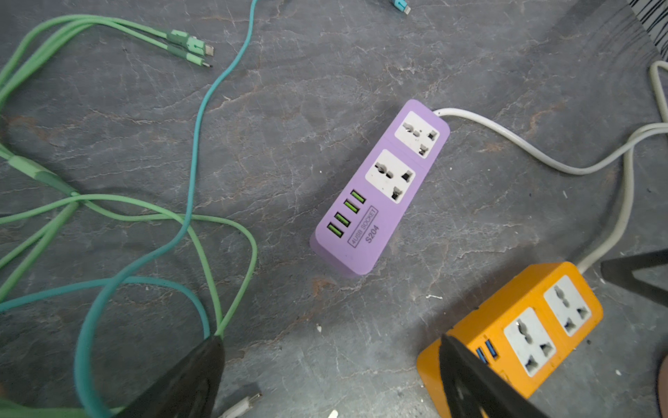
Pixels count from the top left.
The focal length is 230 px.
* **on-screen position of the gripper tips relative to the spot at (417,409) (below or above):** above
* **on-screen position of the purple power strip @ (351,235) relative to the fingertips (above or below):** above
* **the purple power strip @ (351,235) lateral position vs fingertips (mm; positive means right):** 16
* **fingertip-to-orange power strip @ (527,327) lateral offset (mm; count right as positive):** 150
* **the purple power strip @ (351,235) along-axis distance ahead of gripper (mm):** 83
